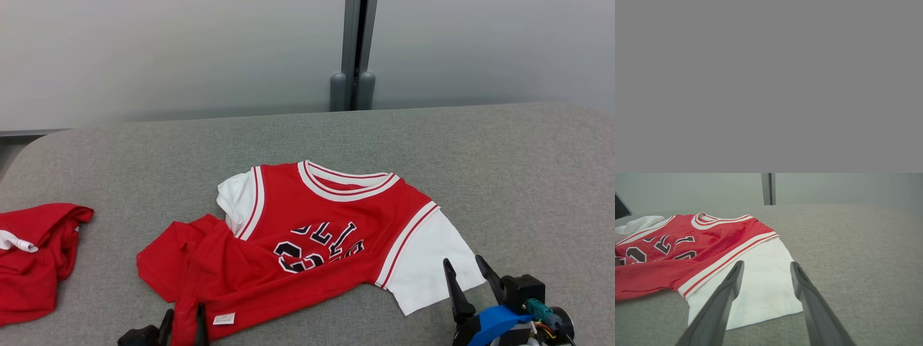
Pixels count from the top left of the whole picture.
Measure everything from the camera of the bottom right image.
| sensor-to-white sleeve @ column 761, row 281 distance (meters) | 0.146 |
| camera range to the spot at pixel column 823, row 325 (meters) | 0.061 |
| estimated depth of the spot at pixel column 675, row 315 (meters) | 0.128 |
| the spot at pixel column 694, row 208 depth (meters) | 0.703 |
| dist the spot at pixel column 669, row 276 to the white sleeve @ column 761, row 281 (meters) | 0.114 |
